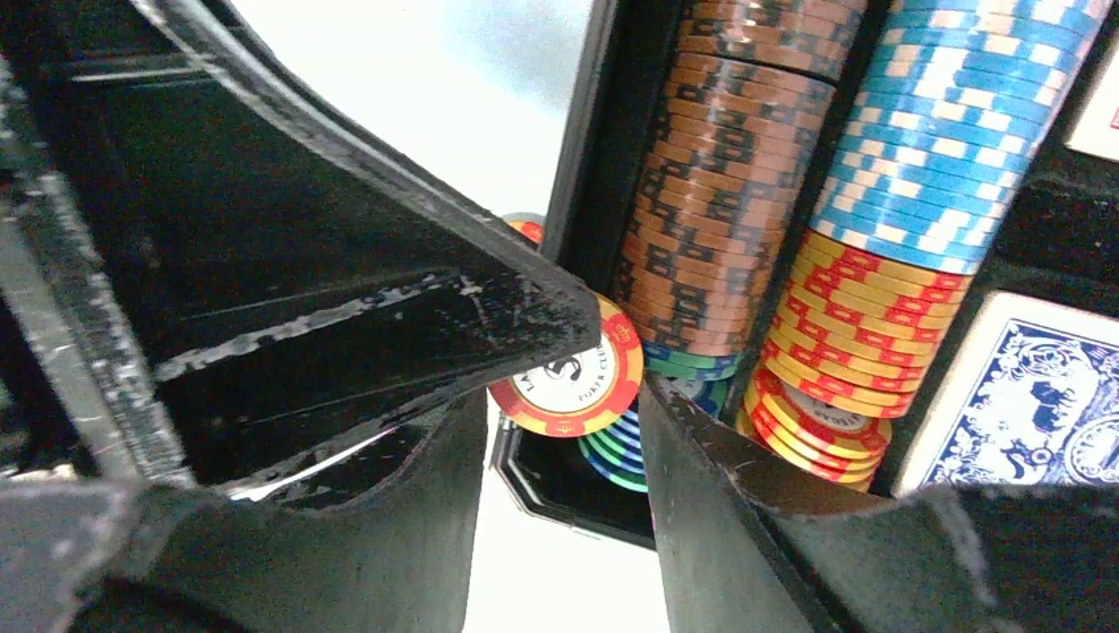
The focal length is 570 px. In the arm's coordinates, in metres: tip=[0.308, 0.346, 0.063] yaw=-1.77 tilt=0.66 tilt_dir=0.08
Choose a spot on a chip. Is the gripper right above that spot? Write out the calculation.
Chip: pixel (569, 396)
Spot straight below the gripper: (562, 383)
Offset right in the image ≈ 0.004 m
Offset up in the image ≈ 0.001 m
Image right, in the arm's axes = (cos(yaw), sin(yaw)) = (cos(-1.77), sin(-1.77)) = (-0.198, -0.980)
Image up, in the arm's axes = (-sin(yaw), cos(yaw)) = (0.980, -0.198)
Move = offset right × image right + offset up × image up = 0.004 × (-0.198, -0.980) + 0.001 × (0.980, -0.198) = (0.000, -0.004) m
Goal = tip + move = (0.308, 0.346) + (0.000, -0.004) = (0.308, 0.342) m
Distance to move = √(0.000² + (-0.004)²) = 0.004 m
Lined up (within 0.02 m)? 0.004 < 0.02, so yes
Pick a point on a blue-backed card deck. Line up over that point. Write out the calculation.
Blue-backed card deck: pixel (1019, 427)
Spot straight below the gripper: (562, 383)
Offset right in the image ≈ 0.120 m
Offset up in the image ≈ -0.014 m
Image right, in the arm's axes = (cos(yaw), sin(yaw)) = (cos(-1.77), sin(-1.77)) = (-0.198, -0.980)
Image up, in the arm's axes = (-sin(yaw), cos(yaw)) = (0.980, -0.198)
Move = offset right × image right + offset up × image up = 0.120 × (-0.198, -0.980) + (-0.014) × (0.980, -0.198) = (-0.037, -0.115) m
Goal = tip + move = (0.308, 0.346) + (-0.037, -0.115) = (0.271, 0.231) m
Distance to move = √((-0.037)² + (-0.115)²) = 0.121 m
Lined up to begin with (within 0.02 m)? 0.121 ≥ 0.02, so no
